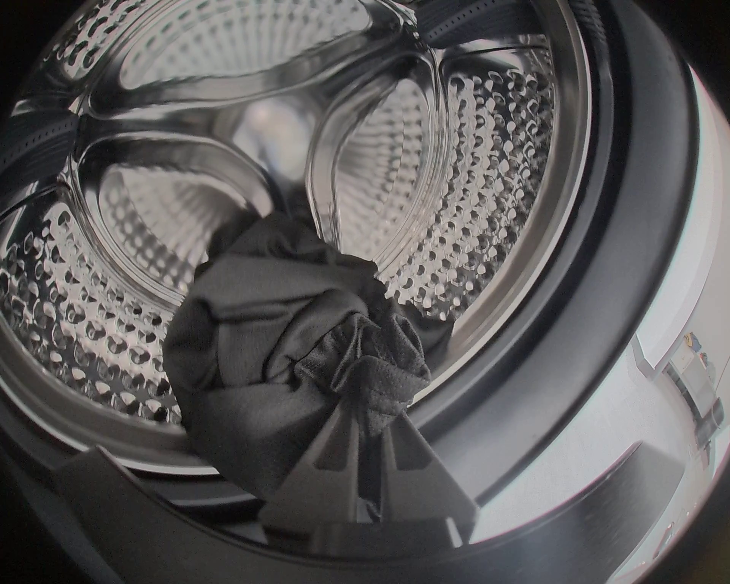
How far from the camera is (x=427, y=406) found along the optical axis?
0.358 ft

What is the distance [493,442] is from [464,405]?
0.094 ft

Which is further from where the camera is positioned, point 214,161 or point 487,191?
point 487,191

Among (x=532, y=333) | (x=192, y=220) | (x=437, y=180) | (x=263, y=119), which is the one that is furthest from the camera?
(x=437, y=180)

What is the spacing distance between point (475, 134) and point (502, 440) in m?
0.332

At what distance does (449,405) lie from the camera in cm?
10.6

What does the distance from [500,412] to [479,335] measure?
0.171 feet

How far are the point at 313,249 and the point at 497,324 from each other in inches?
5.97

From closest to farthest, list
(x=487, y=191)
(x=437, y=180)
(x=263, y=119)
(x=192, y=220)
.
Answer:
(x=263, y=119), (x=192, y=220), (x=487, y=191), (x=437, y=180)

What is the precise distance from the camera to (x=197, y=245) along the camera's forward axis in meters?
0.200

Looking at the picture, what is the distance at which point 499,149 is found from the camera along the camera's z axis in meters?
0.185

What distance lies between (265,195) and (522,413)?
26.9 cm

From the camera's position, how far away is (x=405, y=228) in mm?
341

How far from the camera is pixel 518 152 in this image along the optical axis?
164mm

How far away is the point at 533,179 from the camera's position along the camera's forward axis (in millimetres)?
162

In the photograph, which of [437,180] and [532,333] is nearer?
[532,333]

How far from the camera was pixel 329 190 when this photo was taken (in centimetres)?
21.1

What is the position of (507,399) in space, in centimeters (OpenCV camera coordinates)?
(8.7, 6.6, 9.4)

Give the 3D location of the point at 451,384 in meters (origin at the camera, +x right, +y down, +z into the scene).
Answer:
(0.056, 0.060, 0.114)

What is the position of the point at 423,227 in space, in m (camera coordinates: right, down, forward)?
(0.100, -0.108, 0.318)

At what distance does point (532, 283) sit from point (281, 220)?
20.4 centimetres

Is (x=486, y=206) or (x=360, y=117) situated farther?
(x=486, y=206)

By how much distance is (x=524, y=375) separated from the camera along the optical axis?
0.095 m
